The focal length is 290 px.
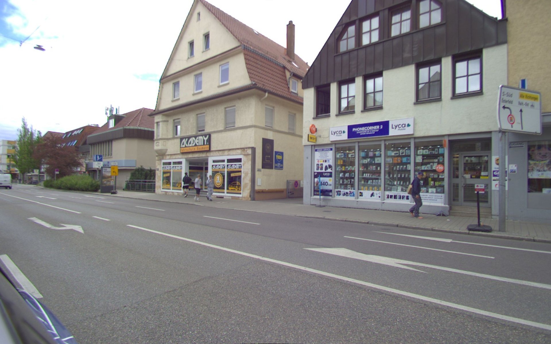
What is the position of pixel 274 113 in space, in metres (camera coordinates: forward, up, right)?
(19.91, 3.90, 0.21)

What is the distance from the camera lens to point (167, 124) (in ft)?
82.7

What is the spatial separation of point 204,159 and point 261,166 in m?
5.31

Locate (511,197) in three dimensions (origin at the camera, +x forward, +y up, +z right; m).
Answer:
(10.07, -0.90, 8.44)

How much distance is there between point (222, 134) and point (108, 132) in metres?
29.8

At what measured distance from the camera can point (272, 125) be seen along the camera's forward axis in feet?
65.4

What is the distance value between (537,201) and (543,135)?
2.13 meters

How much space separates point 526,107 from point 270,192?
45.4ft

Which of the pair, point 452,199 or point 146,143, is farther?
point 146,143

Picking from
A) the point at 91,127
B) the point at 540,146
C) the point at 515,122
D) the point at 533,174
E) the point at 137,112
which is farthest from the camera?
the point at 91,127

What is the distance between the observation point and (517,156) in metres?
9.98

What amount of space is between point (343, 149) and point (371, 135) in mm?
2441

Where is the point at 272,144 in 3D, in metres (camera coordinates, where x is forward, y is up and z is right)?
(19.59, 1.75, 0.09)

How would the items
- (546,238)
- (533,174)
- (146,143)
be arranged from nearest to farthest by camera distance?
(546,238) < (533,174) < (146,143)

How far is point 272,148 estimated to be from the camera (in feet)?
64.3

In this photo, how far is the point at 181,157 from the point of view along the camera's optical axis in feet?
77.5

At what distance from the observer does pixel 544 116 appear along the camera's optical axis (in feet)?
27.1

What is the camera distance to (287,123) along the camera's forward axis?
20969 mm

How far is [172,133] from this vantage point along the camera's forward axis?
2483 centimetres

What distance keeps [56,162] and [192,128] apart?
31472 millimetres

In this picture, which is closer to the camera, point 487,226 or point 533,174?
point 487,226

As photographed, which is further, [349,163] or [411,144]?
[349,163]

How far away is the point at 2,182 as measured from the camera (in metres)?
37.0
